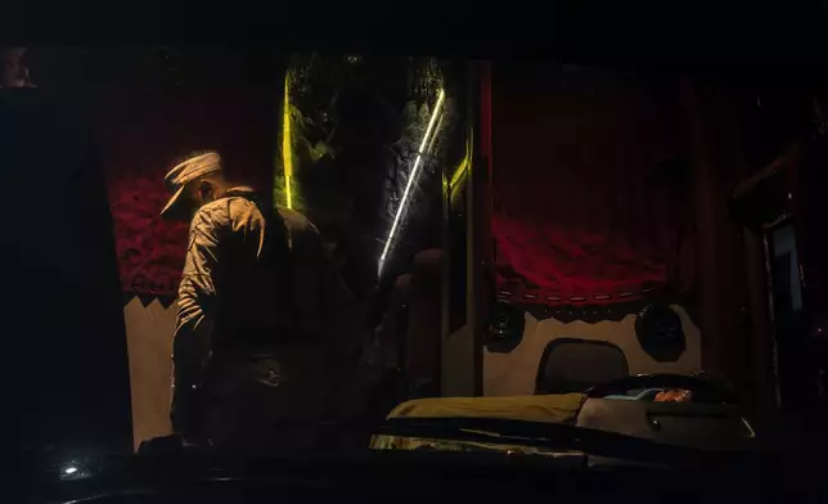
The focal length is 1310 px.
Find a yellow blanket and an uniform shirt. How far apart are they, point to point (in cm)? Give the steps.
Yellow blanket: at (481, 409), depth ≈ 439.1 cm
Uniform shirt: at (256, 286), depth ≈ 436.9 cm
Gap across the image ≈ 85.8 cm
Depth gap = 439.1 - 436.9 = 2.2 cm
Total distance = sqrt(gap across the image^2 + depth gap^2) = sqrt(85.8^2 + 2.2^2) = 85.8 cm
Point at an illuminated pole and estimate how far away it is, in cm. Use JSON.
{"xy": [410, 181], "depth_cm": 447.1}
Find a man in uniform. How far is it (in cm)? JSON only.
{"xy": [252, 316], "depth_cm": 435.1}
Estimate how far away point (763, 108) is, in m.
4.679
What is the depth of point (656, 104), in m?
4.660
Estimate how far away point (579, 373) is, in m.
4.412
